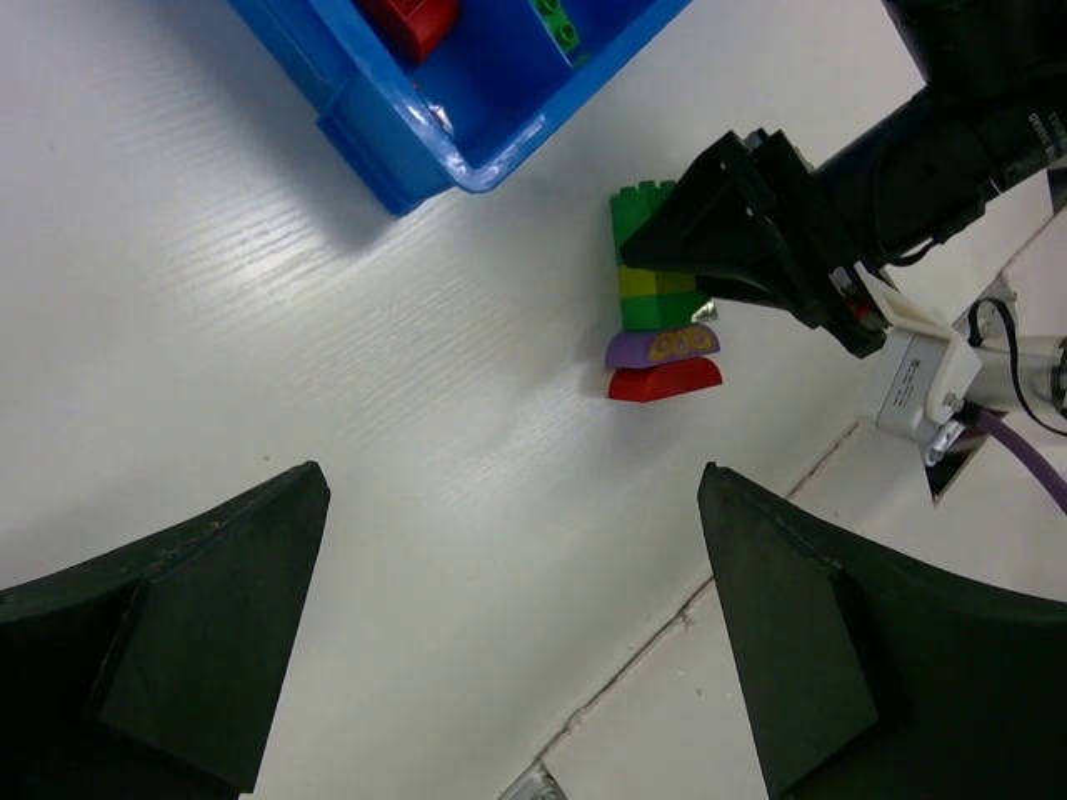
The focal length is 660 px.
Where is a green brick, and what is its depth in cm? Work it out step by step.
Location: (657, 312)
Opposite edges: (621, 315), (698, 308)
Apparent size = √((698 - 621)² + (315 - 308)²) = 77 px
Real size ≈ 4.3 cm
Distance = focal length · real size / apparent size = 660 · 4.3 / 77 = 36.9 cm
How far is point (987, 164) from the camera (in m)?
0.26
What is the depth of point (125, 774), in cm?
7.9
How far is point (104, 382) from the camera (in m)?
0.25
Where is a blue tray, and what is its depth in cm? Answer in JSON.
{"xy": [435, 125], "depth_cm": 23.2}
